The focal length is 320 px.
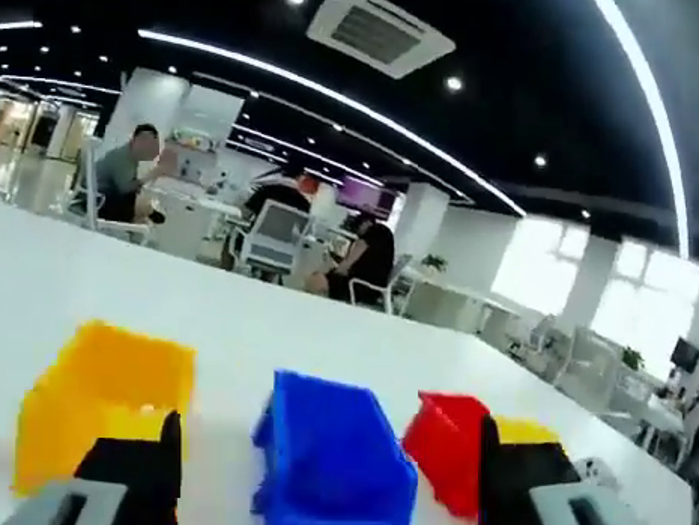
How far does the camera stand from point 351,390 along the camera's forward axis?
311 millimetres

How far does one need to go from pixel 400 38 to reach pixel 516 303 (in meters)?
4.429

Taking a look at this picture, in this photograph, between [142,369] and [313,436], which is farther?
[313,436]

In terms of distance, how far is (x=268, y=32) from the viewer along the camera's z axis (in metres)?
2.408

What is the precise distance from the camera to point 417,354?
75.7cm

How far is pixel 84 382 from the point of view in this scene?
0.535 ft

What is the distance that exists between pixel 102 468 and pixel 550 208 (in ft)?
18.615

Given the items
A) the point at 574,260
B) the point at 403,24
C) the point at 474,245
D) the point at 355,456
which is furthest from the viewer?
the point at 474,245

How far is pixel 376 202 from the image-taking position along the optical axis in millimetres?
3123

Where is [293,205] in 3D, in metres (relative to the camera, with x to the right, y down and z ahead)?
(-0.452, -0.471, 2.556)

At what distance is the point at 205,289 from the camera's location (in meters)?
0.630

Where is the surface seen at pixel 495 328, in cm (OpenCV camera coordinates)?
(217.8, 95.7, 429.4)

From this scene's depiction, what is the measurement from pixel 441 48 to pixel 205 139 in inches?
107.99

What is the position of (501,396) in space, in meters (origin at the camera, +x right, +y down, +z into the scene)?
(0.372, 0.315, 0.654)

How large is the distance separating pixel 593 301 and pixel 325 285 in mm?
4099

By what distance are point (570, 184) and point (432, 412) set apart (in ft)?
14.400

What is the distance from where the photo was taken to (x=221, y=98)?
330.7 cm

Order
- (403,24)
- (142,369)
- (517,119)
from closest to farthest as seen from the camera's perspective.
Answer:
(142,369)
(403,24)
(517,119)

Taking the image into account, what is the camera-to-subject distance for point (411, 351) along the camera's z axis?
2.515 feet

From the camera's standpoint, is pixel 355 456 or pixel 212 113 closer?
pixel 355 456

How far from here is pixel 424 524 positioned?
0.228m

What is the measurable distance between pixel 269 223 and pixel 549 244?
458.2 cm

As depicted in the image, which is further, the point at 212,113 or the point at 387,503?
the point at 212,113
